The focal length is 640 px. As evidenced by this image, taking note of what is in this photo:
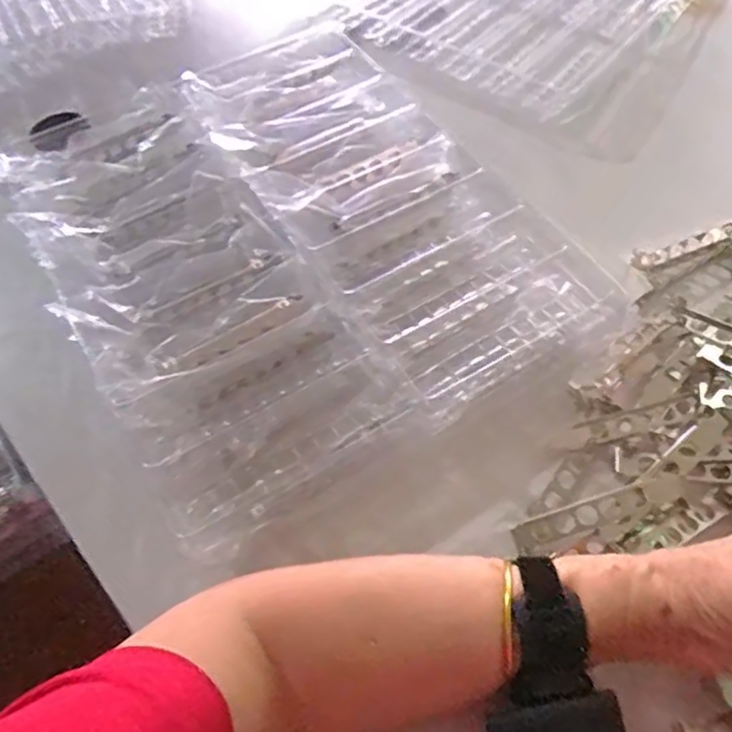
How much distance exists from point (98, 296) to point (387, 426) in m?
0.22

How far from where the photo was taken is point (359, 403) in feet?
1.45

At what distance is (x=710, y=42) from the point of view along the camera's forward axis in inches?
28.72

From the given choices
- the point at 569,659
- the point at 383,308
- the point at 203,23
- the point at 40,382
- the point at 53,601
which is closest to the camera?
the point at 569,659

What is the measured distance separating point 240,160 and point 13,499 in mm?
390

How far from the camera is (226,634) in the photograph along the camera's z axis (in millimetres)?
323

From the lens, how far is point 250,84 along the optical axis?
2.039 feet

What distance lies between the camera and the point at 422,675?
12.94 inches

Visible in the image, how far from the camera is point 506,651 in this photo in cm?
32.8

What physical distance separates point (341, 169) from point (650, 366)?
0.988 feet

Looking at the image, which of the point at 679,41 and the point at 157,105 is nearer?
the point at 157,105

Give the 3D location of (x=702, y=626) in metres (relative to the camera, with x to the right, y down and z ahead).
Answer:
(0.172, 0.133, 0.310)

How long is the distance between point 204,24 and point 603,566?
0.78m

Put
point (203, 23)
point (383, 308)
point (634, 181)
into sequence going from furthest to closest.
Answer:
1. point (203, 23)
2. point (634, 181)
3. point (383, 308)

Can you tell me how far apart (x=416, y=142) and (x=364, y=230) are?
110mm

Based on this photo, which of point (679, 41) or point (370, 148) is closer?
point (370, 148)

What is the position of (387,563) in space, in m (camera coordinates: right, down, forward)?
(0.013, 0.112, 0.355)

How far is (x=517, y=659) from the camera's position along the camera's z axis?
33.0 cm

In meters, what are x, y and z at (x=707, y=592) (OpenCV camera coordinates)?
(0.173, 0.115, 0.307)

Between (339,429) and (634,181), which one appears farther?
(634,181)

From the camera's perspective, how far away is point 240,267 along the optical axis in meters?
0.50

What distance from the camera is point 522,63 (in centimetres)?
70.5

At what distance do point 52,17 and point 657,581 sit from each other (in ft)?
2.57
